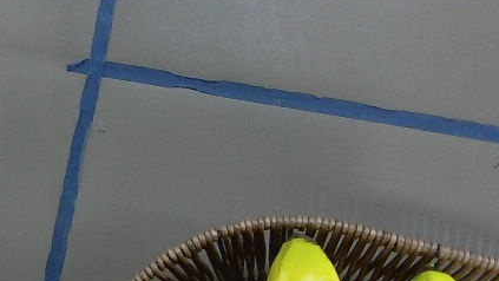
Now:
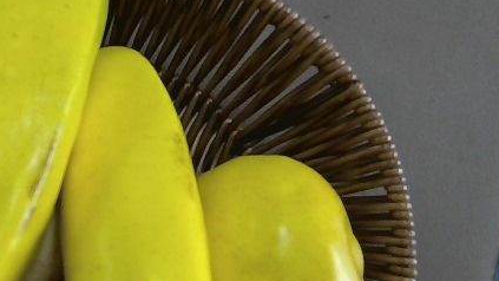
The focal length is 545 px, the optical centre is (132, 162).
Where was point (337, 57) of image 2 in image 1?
out of view
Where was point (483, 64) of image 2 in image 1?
out of view
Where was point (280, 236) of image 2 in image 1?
out of view
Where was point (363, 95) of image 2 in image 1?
out of view
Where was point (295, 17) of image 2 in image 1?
out of view
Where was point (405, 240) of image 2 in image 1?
out of view
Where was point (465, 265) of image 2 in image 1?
out of view
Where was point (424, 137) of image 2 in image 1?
out of view
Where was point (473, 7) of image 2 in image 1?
out of view
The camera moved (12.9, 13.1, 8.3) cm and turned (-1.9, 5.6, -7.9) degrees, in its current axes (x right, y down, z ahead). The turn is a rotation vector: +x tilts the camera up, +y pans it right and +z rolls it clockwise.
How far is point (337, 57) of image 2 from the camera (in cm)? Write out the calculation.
In image 1: out of view, so can't triangulate
Estimated depth: about 19.7 cm
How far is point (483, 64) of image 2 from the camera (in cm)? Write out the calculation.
In image 1: out of view, so can't triangulate
Estimated depth: about 24.6 cm
